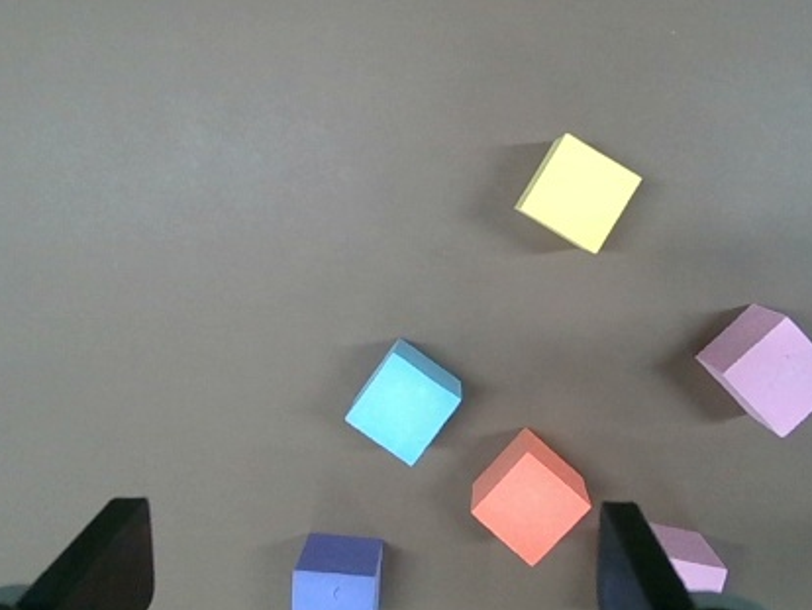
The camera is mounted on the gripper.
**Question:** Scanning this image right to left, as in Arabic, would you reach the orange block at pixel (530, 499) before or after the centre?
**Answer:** before

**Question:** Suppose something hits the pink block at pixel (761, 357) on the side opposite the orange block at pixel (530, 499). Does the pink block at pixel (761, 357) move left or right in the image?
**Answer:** left

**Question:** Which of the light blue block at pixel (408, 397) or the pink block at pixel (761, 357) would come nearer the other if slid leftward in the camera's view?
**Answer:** the pink block

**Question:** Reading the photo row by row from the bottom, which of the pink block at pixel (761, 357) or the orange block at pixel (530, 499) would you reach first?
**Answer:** the orange block

